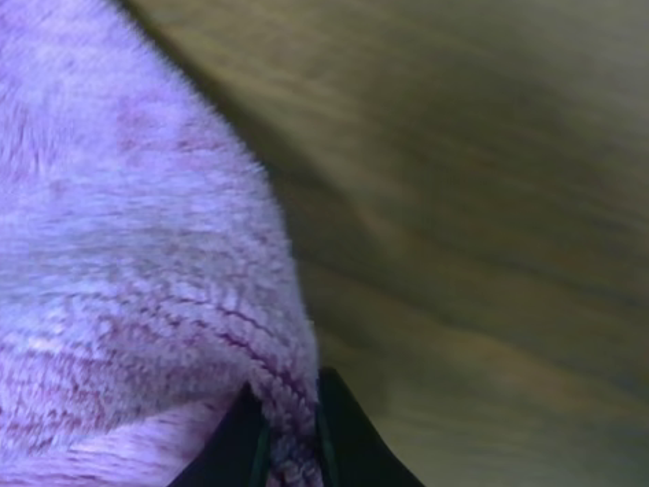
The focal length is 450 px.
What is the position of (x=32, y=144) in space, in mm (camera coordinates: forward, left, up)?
(120, 84, 28)

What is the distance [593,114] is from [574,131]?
12 mm

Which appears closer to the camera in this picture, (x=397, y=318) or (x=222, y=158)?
(x=222, y=158)

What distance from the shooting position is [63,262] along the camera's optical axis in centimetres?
11.4

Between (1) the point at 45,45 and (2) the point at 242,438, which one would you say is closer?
(2) the point at 242,438

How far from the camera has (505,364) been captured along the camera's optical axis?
0.543 feet

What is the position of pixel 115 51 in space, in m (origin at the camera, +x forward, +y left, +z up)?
(0.127, 0.062, 0.057)

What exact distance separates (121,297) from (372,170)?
0.309 ft

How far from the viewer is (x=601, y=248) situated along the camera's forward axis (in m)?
0.18

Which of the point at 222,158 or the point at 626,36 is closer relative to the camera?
the point at 222,158

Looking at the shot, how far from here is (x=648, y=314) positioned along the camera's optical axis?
183mm

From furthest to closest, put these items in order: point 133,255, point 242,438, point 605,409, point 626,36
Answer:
point 626,36 → point 605,409 → point 133,255 → point 242,438

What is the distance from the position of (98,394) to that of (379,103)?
131mm

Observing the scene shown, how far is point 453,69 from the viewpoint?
0.17 m

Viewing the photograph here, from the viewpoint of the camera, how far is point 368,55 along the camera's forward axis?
6.53 inches

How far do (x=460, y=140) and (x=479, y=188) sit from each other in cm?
1.9

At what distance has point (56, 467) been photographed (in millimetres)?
110

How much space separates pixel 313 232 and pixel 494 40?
0.355 feet

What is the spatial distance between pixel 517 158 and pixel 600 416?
3.97 inches

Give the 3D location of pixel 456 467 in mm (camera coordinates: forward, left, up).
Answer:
(156, -45, -77)

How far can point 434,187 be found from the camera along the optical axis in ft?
0.55

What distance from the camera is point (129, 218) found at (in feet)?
0.39

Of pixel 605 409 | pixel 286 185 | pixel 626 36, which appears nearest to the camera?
pixel 286 185
